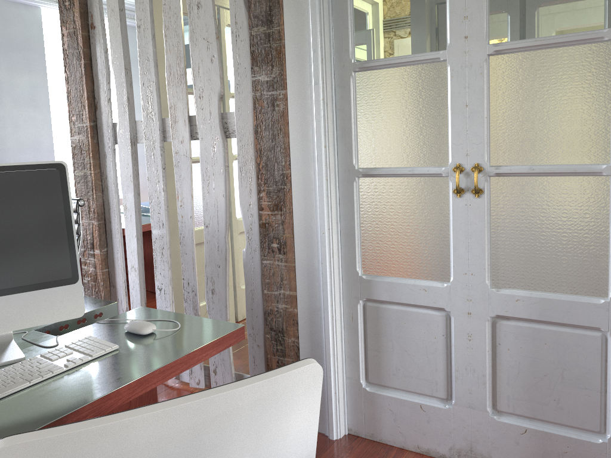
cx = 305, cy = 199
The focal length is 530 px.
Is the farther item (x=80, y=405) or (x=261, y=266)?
(x=261, y=266)

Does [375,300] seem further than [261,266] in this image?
No

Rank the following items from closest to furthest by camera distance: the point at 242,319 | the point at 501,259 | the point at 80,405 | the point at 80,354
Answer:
the point at 80,405, the point at 80,354, the point at 501,259, the point at 242,319

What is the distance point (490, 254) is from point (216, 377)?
1492mm

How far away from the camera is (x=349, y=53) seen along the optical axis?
2051 millimetres

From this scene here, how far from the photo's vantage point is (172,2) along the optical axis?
2497mm

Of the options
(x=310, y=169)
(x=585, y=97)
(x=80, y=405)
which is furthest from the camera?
(x=310, y=169)

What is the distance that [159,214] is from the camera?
8.87ft

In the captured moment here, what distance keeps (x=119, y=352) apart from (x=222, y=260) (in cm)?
119

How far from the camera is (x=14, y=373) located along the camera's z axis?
1189mm

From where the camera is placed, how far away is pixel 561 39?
5.46ft

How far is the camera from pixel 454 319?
1947 mm

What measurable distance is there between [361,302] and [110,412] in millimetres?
1028

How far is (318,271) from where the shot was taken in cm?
217

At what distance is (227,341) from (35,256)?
538 millimetres

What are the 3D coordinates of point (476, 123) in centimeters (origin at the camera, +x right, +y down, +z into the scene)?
(59, -26, 183)

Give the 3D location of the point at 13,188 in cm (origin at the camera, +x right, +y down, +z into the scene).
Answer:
(-74, -3, 133)

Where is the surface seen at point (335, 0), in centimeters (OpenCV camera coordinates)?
(11, -78, 206)

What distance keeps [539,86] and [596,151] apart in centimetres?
27

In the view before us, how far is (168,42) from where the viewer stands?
2.54m

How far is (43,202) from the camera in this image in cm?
137

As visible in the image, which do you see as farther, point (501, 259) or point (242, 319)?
point (242, 319)

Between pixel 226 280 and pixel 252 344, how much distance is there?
322 millimetres
